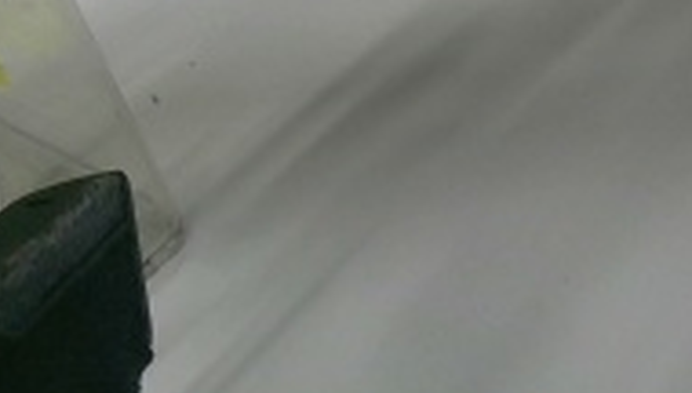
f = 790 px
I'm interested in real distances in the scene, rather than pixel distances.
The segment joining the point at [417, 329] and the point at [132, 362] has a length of 8.1 centimetres.
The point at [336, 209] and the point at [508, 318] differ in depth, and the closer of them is the point at [508, 318].
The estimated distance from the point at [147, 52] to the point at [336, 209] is 11.3 centimetres.
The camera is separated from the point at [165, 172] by 22.6 centimetres.
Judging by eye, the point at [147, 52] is 27.9 centimetres from the camera.
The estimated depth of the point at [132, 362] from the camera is 9.7 centimetres.
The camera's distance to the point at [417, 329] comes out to 16.7 centimetres.
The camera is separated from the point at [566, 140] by 20.1 centimetres.
